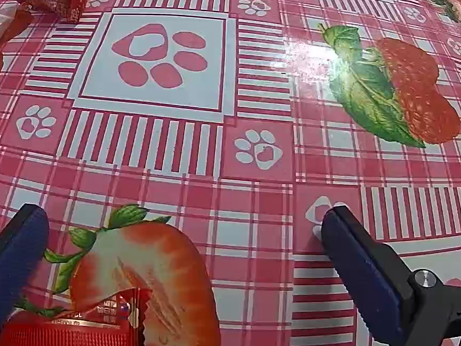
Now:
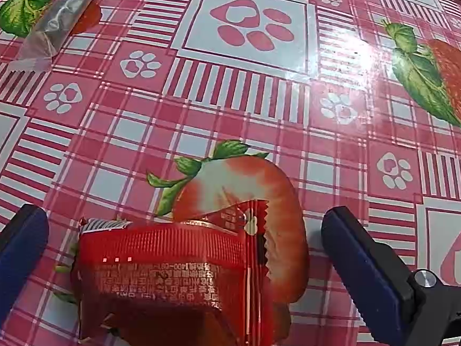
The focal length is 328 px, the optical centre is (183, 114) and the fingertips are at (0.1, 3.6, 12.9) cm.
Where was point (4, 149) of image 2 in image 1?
out of view
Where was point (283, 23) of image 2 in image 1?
[195, 48]
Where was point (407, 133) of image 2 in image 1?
[347, 167]
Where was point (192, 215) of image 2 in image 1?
[87, 296]
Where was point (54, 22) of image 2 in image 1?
out of view
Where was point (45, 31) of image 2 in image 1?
out of view
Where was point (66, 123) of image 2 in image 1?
out of view
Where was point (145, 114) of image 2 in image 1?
[39, 181]
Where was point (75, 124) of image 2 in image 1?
out of view
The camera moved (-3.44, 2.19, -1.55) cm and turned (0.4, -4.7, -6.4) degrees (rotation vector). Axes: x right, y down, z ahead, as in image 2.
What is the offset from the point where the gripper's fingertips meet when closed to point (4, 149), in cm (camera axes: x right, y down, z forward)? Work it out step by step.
Match in image 1: out of view, so can't triangulate
Estimated depth ≈ 13.1 cm
Right of the camera ≈ -8.0 cm
Down from the camera ≈ 1.6 cm
From the fingertips = (right, down, depth) - fingertips = (-8.0, 1.6, 13.1) - (0.1, 3.6, 12.9) = (-8.1, -2.0, 0.2) cm
Between the fingers? no
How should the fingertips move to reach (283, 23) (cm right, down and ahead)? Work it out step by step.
Match in image 1: (195, 48)
Lens distortion: too large to triangulate
Estimated depth ≈ 17.9 cm
Right of the camera ≈ 5.8 cm
Down from the camera ≈ -5.3 cm
From the fingertips = (right, down, depth) - fingertips = (5.8, -5.3, 17.9) - (0.1, 3.6, 12.9) = (5.7, -8.9, 5.0) cm
Between the fingers? no
